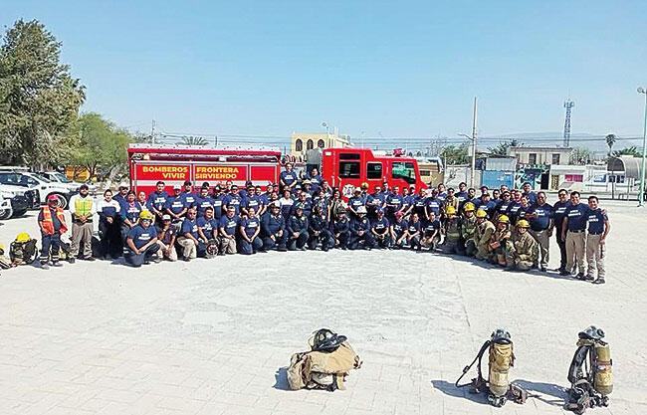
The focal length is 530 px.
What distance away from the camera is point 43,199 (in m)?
20.8

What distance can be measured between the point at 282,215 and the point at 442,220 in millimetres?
4149

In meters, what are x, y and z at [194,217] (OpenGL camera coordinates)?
(-2.90, -0.22, -11.96)

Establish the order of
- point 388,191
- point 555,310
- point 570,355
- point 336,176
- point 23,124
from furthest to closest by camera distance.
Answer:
point 23,124, point 336,176, point 388,191, point 555,310, point 570,355

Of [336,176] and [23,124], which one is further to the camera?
[23,124]

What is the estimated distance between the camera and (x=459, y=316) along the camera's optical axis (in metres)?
7.87

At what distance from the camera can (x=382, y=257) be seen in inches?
497

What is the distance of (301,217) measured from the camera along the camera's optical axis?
1311 centimetres

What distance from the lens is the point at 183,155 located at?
49.1 ft

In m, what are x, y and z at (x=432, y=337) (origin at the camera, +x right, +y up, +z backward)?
(1.42, -1.70, -6.91)

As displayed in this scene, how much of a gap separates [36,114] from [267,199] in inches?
905

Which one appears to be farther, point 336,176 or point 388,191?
point 336,176

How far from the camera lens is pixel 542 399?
202 inches

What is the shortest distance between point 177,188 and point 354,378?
32.9 feet

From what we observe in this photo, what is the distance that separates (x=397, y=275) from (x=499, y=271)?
2.38m

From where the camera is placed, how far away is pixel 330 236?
44.2 feet

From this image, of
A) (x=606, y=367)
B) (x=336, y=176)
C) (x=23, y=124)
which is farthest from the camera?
(x=23, y=124)

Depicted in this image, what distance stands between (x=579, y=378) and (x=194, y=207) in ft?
29.7

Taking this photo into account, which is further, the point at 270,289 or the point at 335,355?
the point at 270,289

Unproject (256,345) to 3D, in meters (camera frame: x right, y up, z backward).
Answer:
(-0.81, -1.68, -6.44)

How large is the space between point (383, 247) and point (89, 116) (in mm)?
44749

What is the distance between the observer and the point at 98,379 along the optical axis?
17.3ft

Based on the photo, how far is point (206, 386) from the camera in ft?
17.0
